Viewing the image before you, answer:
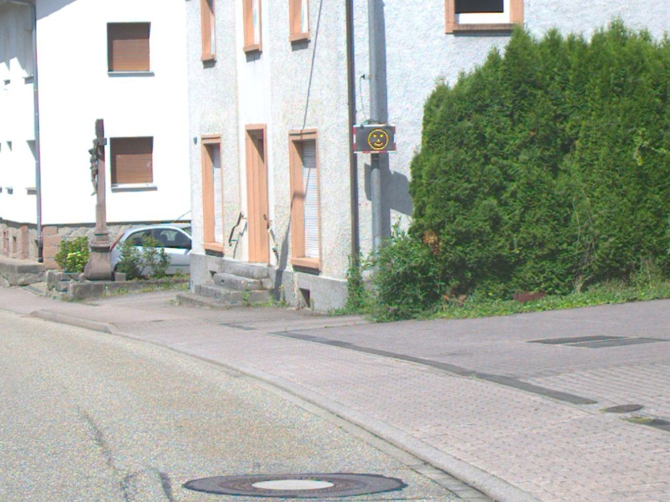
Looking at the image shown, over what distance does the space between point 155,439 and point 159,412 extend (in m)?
2.29

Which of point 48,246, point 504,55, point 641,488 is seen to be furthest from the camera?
point 48,246

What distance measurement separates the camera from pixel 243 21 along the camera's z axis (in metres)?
42.7

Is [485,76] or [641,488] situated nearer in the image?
[641,488]

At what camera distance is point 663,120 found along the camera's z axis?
31039mm

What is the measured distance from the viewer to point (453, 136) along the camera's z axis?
1212 inches

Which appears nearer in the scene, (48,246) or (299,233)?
(299,233)

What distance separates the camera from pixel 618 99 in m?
31.2

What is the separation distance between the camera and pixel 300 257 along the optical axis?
39.2 meters

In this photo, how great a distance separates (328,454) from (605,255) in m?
16.7

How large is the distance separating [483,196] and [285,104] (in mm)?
10106

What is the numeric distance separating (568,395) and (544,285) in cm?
1340

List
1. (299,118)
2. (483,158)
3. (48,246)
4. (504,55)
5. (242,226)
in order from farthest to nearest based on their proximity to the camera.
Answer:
(48,246) → (242,226) → (299,118) → (504,55) → (483,158)

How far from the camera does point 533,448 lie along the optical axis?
14452 mm

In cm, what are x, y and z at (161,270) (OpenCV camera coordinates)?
(-389, 43, 5142)

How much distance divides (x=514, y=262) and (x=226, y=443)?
15.5 metres

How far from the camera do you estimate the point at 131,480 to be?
1336 centimetres

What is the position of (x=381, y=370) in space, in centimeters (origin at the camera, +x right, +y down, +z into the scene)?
(45, 114, 2211)

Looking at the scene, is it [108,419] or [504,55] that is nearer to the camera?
[108,419]

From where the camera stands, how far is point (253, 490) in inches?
504

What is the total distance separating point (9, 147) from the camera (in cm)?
6872

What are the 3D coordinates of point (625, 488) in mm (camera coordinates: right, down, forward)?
(1536, 1252, 12267)

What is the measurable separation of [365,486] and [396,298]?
18.2 metres
